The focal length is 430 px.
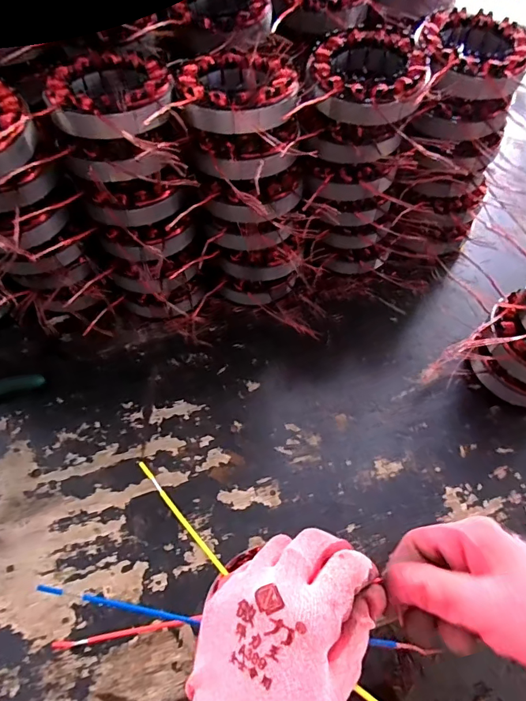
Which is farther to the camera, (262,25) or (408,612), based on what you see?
(262,25)

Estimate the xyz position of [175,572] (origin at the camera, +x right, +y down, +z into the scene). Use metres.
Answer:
(-0.060, 0.152, 0.297)

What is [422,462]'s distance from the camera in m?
0.346

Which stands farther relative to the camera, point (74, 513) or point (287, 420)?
point (287, 420)

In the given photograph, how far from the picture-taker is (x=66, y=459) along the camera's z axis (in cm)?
34.1

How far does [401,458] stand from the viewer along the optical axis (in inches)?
13.68

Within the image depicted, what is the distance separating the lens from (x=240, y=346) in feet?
1.329

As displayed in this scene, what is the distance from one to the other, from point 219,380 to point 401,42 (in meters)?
0.301

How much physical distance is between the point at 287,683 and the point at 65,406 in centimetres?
26.7

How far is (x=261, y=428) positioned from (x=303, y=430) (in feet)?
0.113

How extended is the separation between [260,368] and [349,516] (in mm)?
145

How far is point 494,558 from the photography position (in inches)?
9.30

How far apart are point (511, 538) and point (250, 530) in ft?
0.546

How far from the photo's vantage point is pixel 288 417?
1.202ft

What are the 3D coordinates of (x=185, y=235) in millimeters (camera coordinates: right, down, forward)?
(-67, -99, 373)

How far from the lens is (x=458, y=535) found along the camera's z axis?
0.828 feet

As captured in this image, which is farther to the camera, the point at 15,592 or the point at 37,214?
the point at 37,214

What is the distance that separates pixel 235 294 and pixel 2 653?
0.313 m

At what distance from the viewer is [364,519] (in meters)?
0.320

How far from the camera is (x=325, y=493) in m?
0.330

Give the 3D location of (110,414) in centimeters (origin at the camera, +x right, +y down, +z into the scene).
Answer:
(-12.8, 5.4, 36.5)

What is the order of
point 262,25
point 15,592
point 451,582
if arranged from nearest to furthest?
1. point 451,582
2. point 15,592
3. point 262,25

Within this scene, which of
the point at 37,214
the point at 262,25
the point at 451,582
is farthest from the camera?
the point at 262,25
